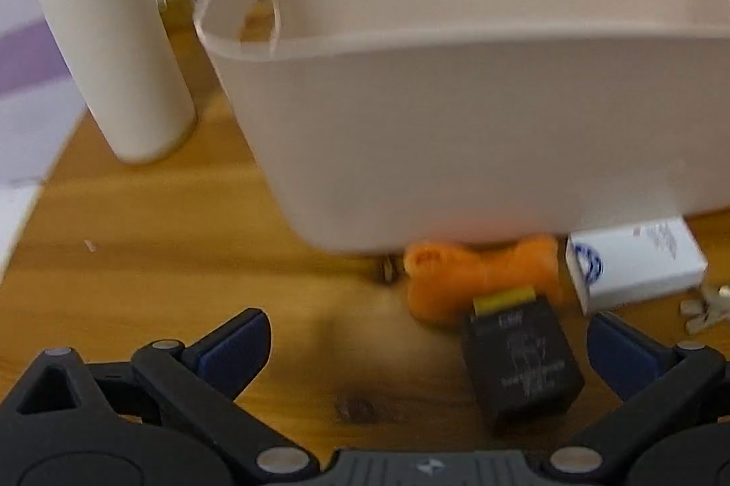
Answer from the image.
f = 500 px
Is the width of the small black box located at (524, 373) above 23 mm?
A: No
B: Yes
B
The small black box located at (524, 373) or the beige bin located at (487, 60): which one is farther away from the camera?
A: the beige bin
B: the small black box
B
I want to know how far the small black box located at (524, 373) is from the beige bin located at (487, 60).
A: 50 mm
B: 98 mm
B
